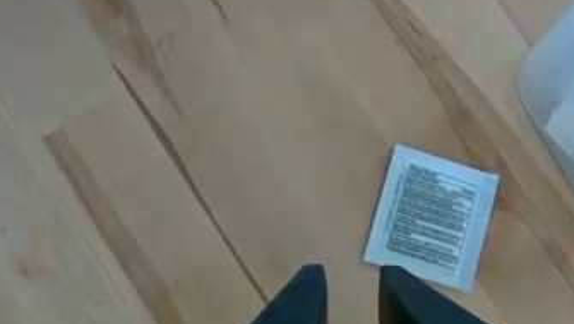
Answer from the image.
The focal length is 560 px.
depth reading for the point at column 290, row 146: 256 mm
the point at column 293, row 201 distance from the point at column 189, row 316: 68 mm
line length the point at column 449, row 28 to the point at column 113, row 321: 206 mm
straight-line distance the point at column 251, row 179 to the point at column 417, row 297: 169 mm
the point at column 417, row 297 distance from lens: 88 mm
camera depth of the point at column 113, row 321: 238 mm
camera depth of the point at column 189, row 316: 240 mm
